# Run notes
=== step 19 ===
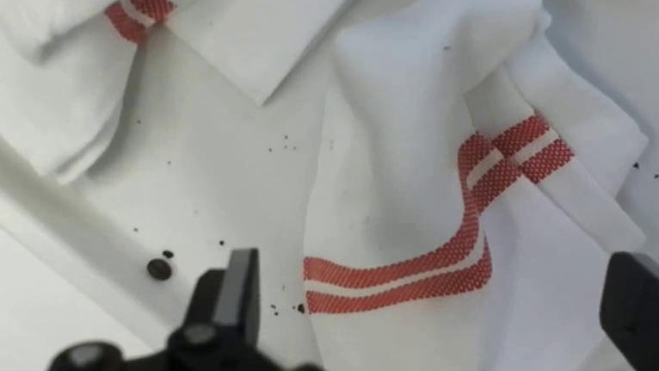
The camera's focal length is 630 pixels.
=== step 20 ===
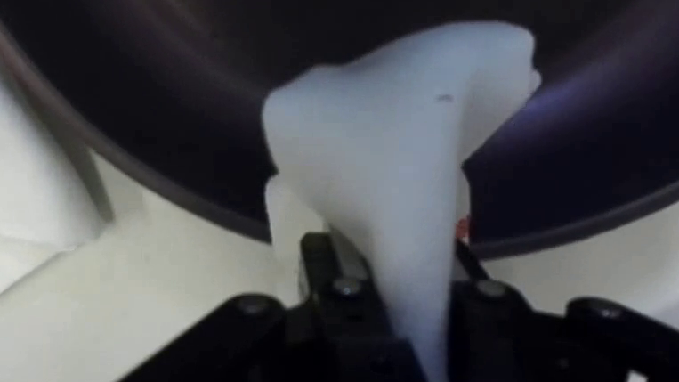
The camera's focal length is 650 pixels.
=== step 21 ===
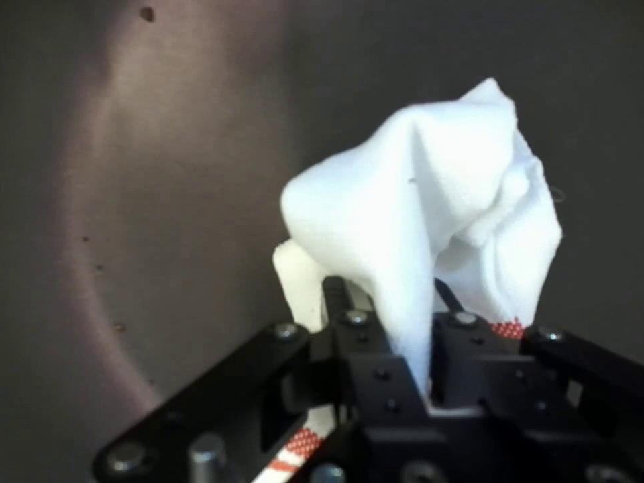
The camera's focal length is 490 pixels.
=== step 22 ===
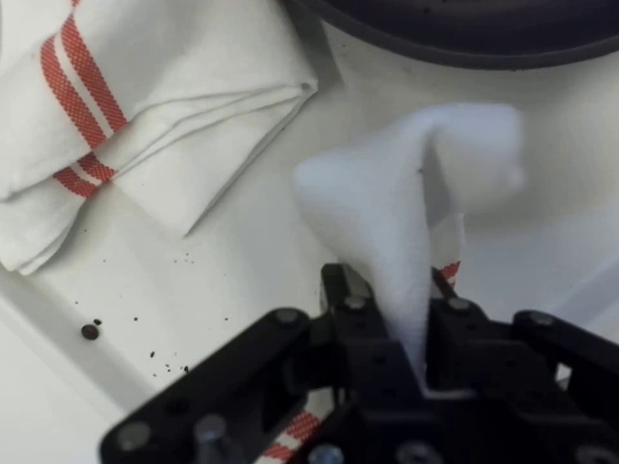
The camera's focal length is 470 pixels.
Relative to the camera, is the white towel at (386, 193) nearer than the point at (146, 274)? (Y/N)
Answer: Y
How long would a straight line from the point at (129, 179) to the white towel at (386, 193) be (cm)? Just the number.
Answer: 17.5
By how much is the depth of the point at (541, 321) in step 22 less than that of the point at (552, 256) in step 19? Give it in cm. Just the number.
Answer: 11.8
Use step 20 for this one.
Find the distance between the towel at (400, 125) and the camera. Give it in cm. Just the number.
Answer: 15.3
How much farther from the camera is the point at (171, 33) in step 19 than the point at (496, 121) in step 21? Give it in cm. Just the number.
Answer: 11.2
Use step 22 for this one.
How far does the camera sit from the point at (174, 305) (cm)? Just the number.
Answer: 28.9
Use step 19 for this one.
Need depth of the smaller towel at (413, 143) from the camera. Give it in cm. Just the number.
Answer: 20.0
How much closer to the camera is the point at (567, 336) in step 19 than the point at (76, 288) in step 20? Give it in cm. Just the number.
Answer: 4.8
